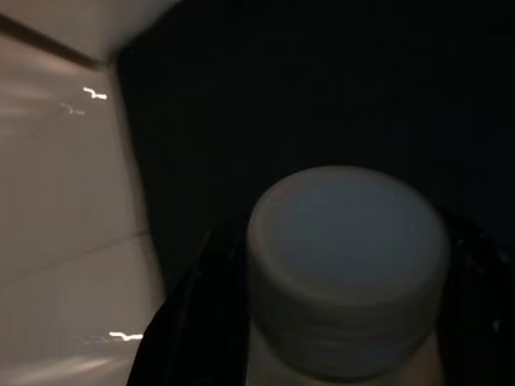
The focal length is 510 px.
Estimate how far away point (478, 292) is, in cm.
7.5
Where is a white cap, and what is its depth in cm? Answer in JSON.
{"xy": [349, 247], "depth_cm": 7.7}
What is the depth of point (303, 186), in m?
0.09
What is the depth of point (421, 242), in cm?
7.9
